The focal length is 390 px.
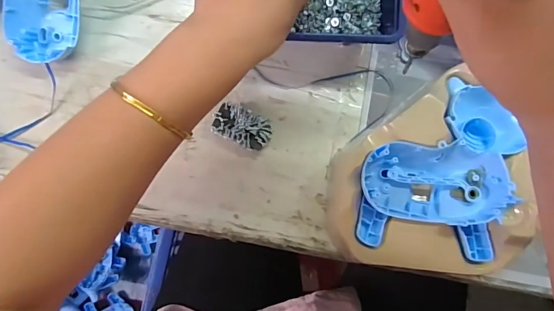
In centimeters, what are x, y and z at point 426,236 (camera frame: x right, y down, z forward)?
(12.5, 6.8, 33.0)

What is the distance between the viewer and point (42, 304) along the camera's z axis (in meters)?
0.231

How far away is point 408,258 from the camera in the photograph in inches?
12.93

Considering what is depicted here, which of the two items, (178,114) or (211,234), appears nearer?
(178,114)

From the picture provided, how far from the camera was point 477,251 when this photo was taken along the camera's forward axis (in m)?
0.338

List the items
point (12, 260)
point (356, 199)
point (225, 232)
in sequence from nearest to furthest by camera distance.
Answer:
point (12, 260) → point (356, 199) → point (225, 232)

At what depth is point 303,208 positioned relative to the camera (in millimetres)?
365

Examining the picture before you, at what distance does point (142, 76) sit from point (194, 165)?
0.460 feet

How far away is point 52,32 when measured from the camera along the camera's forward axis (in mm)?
366

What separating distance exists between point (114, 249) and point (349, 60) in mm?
850

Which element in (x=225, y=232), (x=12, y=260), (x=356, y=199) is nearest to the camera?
(x=12, y=260)

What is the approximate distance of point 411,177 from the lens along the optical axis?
1.101 ft

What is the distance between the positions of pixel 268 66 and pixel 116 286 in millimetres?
871

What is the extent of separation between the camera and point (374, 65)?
383mm

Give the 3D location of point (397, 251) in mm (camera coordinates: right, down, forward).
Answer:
(100, 81, 329)

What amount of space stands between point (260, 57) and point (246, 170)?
0.131 meters

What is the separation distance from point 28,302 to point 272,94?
250mm

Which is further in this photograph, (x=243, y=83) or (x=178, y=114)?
(x=243, y=83)

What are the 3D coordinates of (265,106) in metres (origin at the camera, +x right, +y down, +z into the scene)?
(-0.011, -0.047, 0.376)

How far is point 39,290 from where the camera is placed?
226 mm

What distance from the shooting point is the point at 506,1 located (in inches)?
5.32

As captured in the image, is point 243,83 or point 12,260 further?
point 243,83

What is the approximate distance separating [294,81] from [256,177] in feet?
0.324
